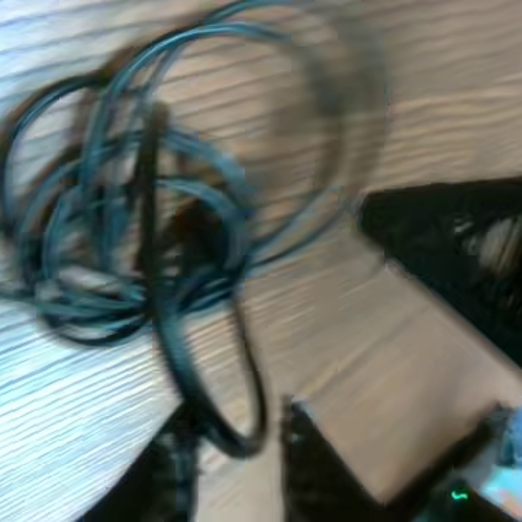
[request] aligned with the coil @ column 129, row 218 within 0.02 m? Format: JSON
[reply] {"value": false}
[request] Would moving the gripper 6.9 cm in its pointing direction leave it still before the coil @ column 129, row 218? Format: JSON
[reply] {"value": true}
